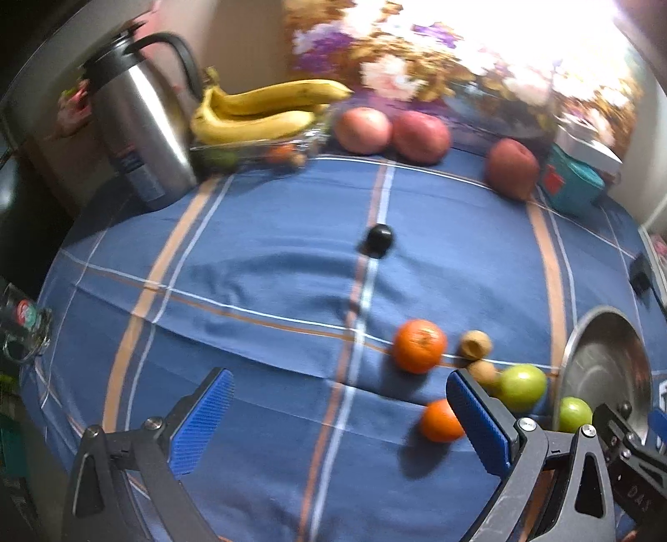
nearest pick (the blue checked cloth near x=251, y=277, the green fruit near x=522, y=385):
the green fruit
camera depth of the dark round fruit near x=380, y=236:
22 cm
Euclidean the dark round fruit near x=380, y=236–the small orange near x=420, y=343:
10 cm
